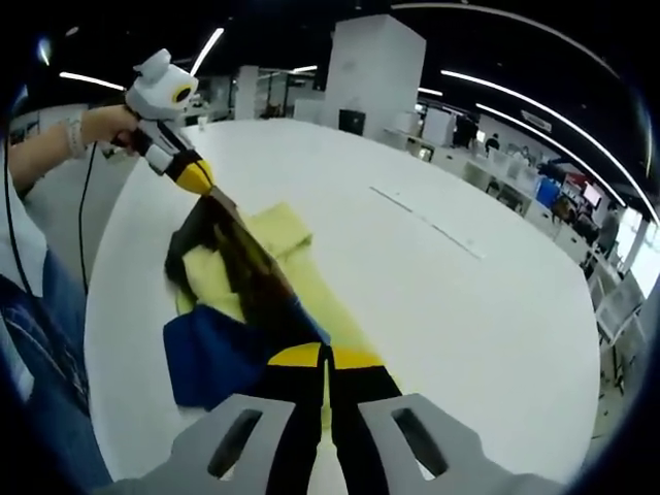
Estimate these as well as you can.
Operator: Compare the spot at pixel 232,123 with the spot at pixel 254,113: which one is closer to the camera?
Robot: The spot at pixel 232,123
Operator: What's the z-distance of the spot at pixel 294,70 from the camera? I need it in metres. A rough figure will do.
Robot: 4.7 m
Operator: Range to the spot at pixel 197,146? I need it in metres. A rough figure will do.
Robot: 0.7 m
